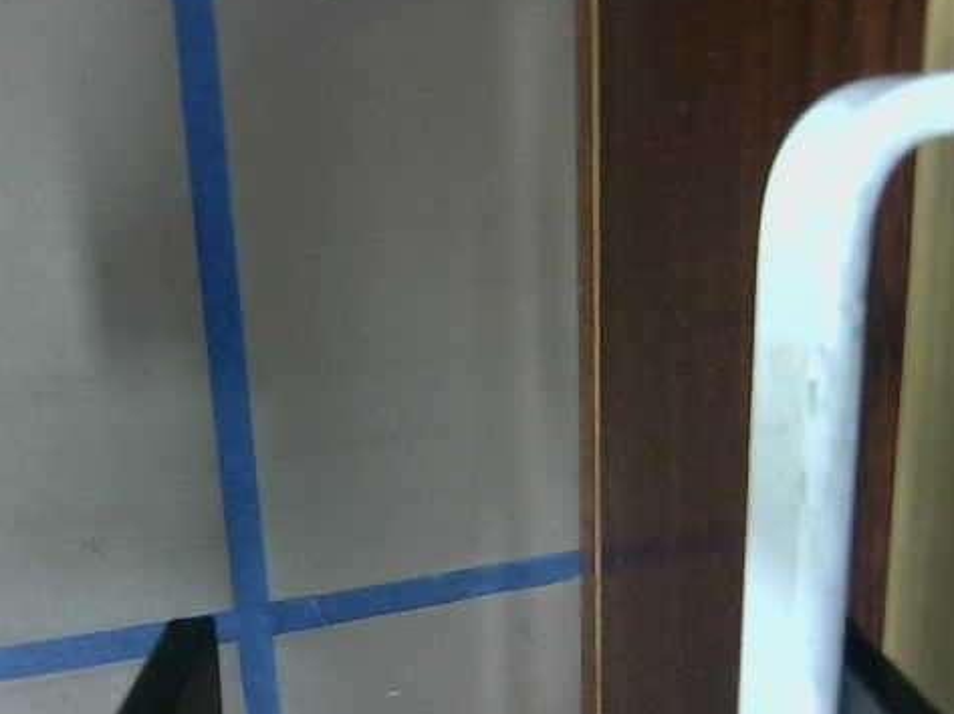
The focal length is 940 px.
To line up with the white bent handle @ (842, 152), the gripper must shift right.
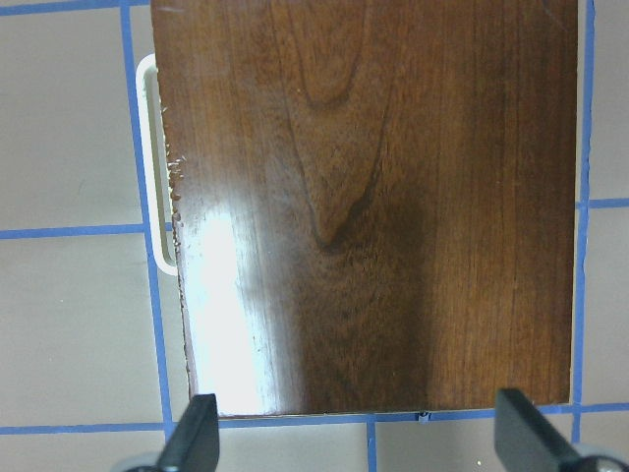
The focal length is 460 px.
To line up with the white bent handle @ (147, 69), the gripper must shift left.
